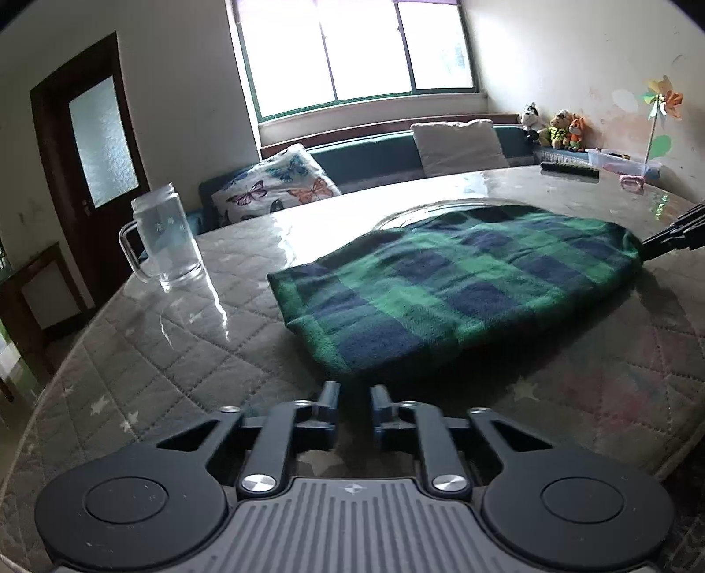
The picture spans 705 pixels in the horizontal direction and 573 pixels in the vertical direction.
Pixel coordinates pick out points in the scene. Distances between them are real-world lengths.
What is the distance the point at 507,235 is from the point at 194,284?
1.320 ft

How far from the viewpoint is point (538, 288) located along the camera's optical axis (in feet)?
0.705

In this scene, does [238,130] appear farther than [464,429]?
Yes

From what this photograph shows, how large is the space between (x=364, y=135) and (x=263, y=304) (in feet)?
7.466

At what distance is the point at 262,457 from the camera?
0.072 meters

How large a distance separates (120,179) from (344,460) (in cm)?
282.8

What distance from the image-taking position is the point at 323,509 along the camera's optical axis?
5.7 centimetres

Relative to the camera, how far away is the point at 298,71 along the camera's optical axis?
221.5 cm

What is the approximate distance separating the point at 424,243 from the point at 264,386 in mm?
199

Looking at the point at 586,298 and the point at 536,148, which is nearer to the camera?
the point at 586,298

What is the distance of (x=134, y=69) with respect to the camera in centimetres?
134.0

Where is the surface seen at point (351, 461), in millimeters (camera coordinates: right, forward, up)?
(-2, 165, -82)

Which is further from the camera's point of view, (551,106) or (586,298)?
(551,106)

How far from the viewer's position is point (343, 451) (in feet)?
0.563

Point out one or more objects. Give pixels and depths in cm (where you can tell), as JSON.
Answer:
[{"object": "quilted table", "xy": [176, 353], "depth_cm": 28.7}, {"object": "plastic box", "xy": [621, 161]}, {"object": "clear glass mug", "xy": [168, 238]}]

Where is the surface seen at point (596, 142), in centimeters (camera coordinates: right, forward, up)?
(155.8, 147.5, 107.7)

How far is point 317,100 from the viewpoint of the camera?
2387mm

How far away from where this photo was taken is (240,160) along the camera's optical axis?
6.153 feet
